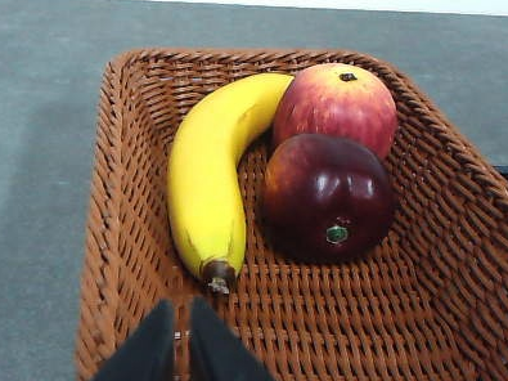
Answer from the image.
nearer of the dark purple round fruit and the red apple located at [333, 98] ... the dark purple round fruit
3D dist the wicker basket located at [434, 348] to the dark purple round fruit located at [328, 204] ... 3.0 inches
the dark purple round fruit width estimate ... 2.4 inches
the wicker basket z-depth ... 10.1 inches
